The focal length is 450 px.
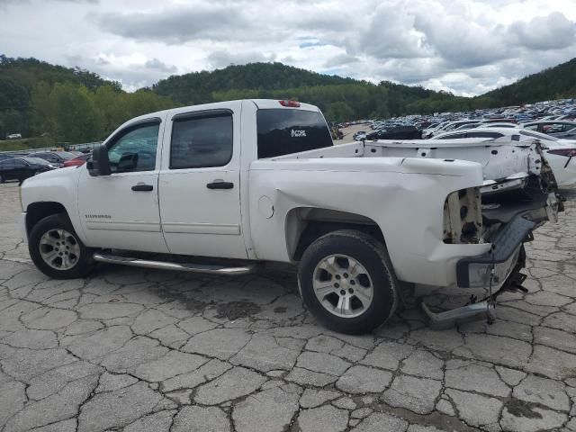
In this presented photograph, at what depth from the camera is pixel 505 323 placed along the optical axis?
3666 mm

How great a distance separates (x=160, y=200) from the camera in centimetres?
431

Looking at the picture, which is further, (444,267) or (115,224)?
(115,224)

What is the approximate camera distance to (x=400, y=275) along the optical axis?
3.27 metres

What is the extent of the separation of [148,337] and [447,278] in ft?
7.87

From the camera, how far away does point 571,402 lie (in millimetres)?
2602

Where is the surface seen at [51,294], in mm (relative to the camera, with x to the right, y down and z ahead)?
(-2561, 854, 4910)

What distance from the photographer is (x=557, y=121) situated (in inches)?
626

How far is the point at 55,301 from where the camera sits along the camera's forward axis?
471cm

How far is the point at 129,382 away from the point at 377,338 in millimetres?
1837

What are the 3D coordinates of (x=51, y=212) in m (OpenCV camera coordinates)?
(-2.86, -0.04, 5.49)

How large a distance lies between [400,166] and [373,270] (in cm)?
77

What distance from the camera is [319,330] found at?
3.70 metres

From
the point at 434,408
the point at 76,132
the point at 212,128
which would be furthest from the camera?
the point at 76,132

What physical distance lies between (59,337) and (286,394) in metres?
2.17

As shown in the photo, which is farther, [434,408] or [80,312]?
[80,312]

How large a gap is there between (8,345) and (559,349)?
4.27 meters

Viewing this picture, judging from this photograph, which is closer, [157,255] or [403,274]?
[403,274]

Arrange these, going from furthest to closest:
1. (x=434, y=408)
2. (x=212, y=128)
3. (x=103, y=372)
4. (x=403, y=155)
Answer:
(x=403, y=155) → (x=212, y=128) → (x=103, y=372) → (x=434, y=408)

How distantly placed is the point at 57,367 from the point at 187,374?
40.4 inches

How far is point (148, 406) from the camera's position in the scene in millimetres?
2795

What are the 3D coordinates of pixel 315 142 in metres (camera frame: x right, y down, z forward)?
(0.29, -0.77, 4.78)

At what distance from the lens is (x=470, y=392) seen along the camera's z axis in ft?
9.03
